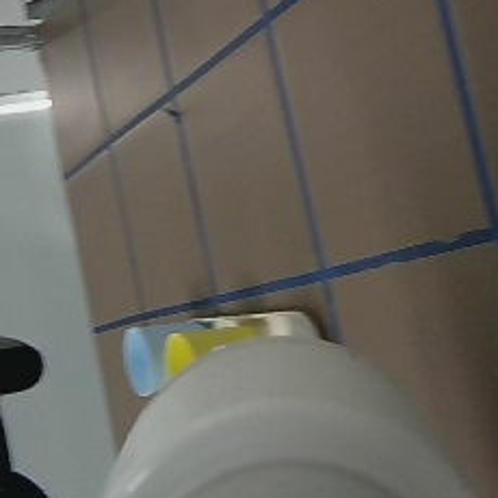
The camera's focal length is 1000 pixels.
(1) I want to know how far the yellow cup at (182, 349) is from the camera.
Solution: That's 98.2 centimetres.
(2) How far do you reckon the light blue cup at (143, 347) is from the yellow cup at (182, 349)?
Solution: I get 12.6 centimetres.
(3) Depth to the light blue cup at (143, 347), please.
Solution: I'd say 109.8 centimetres.
